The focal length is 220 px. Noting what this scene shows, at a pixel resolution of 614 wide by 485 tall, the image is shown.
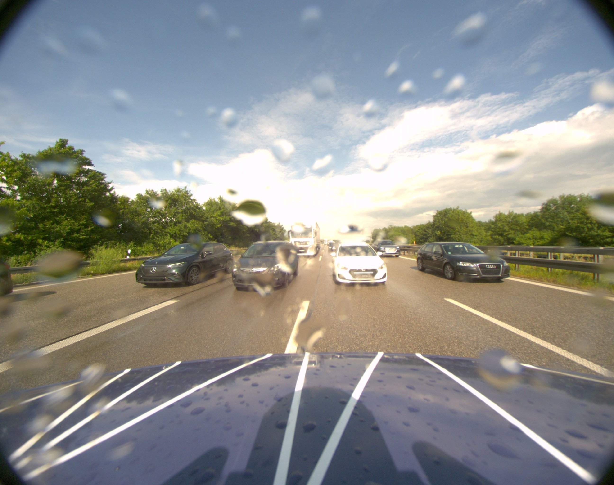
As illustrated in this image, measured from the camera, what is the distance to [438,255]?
887 cm

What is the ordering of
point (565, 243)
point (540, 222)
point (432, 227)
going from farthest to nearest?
point (432, 227)
point (540, 222)
point (565, 243)

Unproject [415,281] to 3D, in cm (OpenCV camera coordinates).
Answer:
(419, 143, 844)

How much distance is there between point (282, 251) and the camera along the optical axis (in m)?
8.96

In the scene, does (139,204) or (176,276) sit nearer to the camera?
(176,276)

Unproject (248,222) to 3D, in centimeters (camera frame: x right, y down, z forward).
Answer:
(-1307, -483, 4691)

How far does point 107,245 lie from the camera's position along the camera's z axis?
1746 cm

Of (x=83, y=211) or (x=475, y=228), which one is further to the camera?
(x=475, y=228)

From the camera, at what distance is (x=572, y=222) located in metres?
27.0

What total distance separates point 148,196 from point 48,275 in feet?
72.2

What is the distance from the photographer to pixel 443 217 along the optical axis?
214ft

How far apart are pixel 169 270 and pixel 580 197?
2187 inches

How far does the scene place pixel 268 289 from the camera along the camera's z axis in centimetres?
655

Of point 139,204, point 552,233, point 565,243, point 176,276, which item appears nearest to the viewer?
point 176,276

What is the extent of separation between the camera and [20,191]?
549 inches

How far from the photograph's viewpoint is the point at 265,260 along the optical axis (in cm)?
737

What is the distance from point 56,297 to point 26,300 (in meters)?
0.76

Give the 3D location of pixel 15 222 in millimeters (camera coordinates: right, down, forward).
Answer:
(-17035, -1336, 12538)

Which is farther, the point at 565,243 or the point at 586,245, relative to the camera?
the point at 565,243

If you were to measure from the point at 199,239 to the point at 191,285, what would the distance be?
22.5 m

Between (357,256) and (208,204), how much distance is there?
34188 millimetres

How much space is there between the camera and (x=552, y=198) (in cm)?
3570

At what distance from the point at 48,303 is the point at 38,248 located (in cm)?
1175
